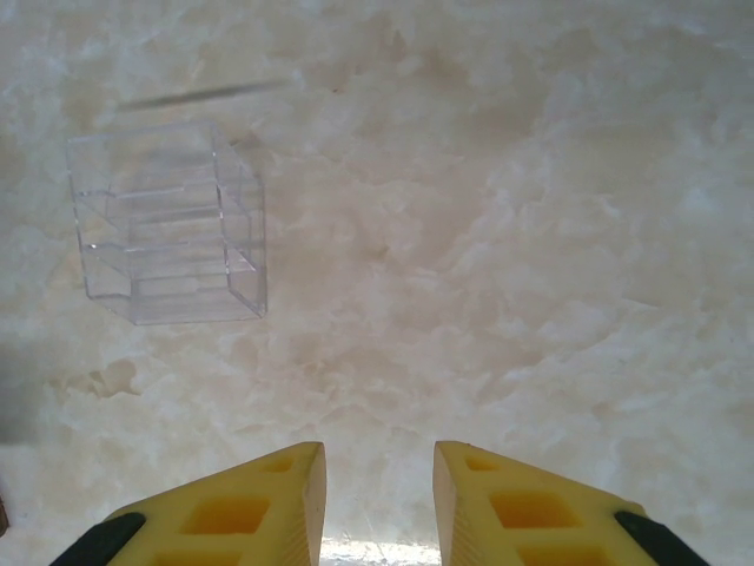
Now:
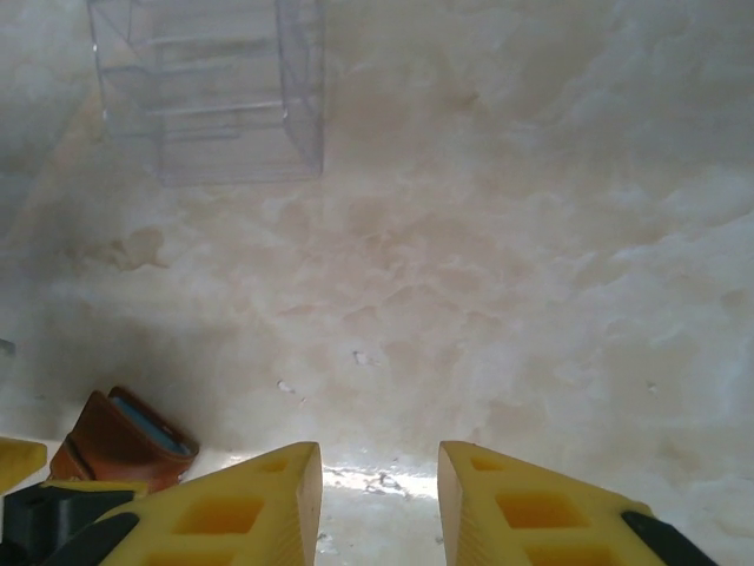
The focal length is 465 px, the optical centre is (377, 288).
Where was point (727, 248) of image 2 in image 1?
[592, 367]
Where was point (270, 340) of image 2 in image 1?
[228, 455]
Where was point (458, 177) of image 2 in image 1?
[377, 314]
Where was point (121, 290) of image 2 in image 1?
[99, 415]
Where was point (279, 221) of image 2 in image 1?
[233, 353]
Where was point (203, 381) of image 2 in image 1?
hidden
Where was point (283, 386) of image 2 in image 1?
hidden
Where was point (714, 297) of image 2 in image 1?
[586, 408]
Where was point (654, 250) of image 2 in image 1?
[536, 370]
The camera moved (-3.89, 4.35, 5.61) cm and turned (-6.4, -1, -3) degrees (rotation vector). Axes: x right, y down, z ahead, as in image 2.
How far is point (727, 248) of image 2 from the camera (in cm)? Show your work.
Same point in image 1: (592, 367)
Lens distortion: small
With the camera's turn undone = (592, 367) rotated by (6.4, 1, 3) degrees = (596, 326)
Parallax in x = 596 - 727 = -131 px
Pixels from centre = 596 - 377 = 219 px
Depth = (focal length · move right - pixels from centre · move ahead) / parallax = (465 · (-3.89) - 219 · 5.61) / (-131) = (-1808.85 - 1228.59) / (-131) = -3037.44 / (-131) = 23.2 cm
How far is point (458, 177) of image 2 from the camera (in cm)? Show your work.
Same point in image 1: (377, 314)
Lens distortion: small
With the camera's turn undone = (377, 314) rotated by (6.4, 1, 3) degrees = (385, 262)
Parallax in y = 262 - 177 = 85 px
Pixels from centre = 262 - 288 = -26 px
Depth = (focal length · move down - pixels from centre · move ahead) / parallax = (465 · 4.35 - (-26) · 5.61) / 85 = (2022.75 - (-145.86)) / 85 = 2168.61 / 85 = 25.5 cm
